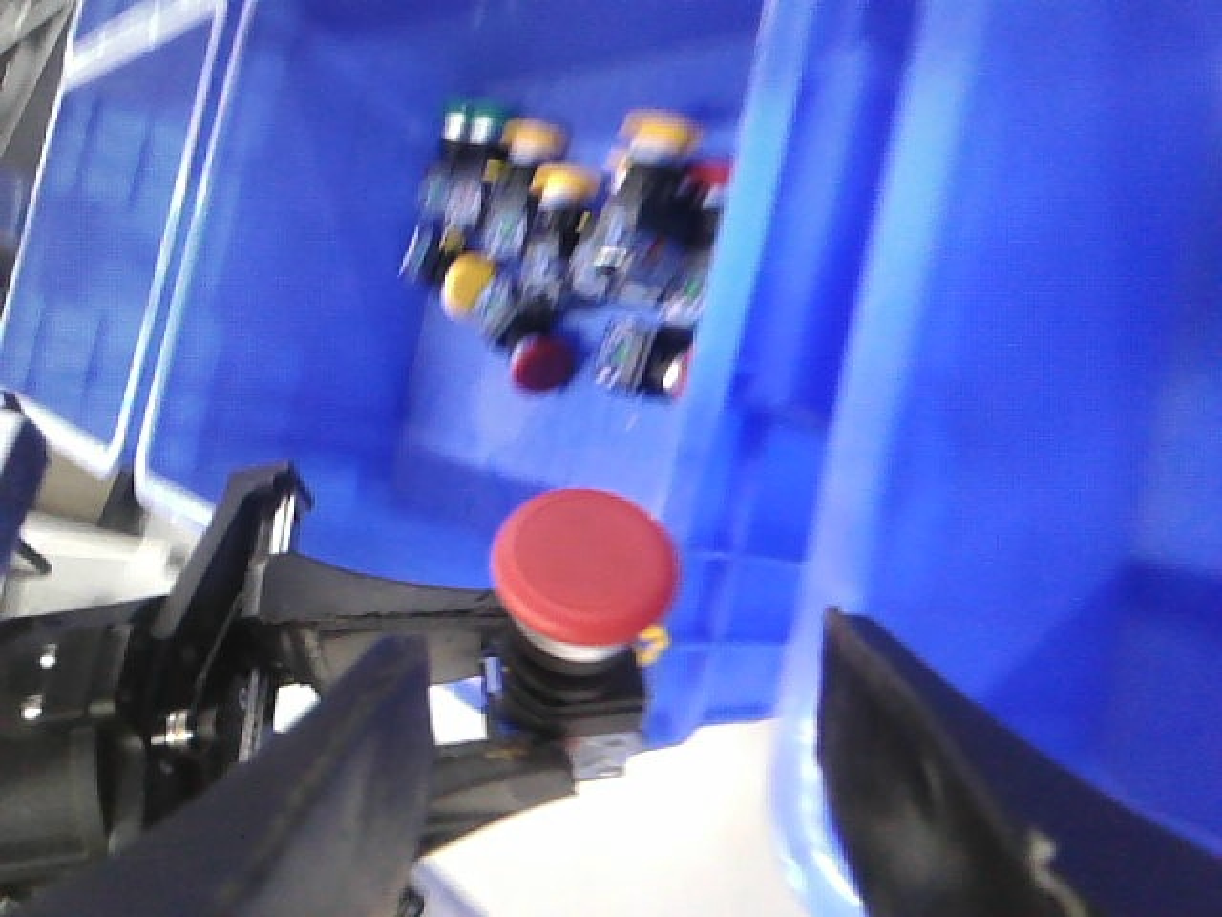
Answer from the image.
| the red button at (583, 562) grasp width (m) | 0.038 |
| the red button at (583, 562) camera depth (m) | 0.188 |
